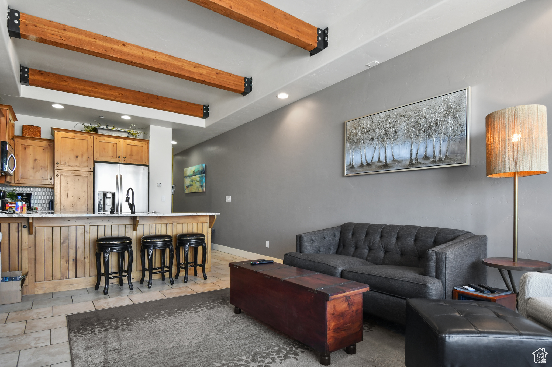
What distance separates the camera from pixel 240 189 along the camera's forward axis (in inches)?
255

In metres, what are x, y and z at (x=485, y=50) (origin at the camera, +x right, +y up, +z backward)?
(1.91, 1.22, -2.86)

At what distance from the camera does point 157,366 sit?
76.0 inches

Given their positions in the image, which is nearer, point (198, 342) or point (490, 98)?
point (198, 342)

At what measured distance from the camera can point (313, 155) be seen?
185 inches

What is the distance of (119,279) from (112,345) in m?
1.85

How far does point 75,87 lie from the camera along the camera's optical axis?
5.02 m

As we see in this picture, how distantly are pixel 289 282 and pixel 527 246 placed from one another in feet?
6.55

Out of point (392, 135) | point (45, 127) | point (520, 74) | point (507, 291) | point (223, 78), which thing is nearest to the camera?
point (507, 291)

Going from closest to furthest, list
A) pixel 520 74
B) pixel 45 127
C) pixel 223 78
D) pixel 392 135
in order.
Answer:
pixel 520 74, pixel 392 135, pixel 223 78, pixel 45 127

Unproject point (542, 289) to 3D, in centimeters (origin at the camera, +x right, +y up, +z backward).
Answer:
(158, -63, -185)

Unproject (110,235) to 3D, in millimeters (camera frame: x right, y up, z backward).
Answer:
(-2147, -678, -4066)

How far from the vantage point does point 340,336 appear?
6.61 feet

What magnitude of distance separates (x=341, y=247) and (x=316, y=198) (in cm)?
105

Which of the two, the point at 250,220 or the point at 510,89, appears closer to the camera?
the point at 510,89

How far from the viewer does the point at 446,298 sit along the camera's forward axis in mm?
2328

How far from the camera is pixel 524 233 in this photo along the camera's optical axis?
2574mm

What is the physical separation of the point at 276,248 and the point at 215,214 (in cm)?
130

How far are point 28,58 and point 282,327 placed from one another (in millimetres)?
4876

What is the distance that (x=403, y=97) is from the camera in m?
3.49

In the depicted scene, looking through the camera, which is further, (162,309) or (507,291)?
(162,309)

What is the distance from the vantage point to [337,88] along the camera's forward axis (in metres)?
4.31

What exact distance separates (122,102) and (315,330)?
17.2ft
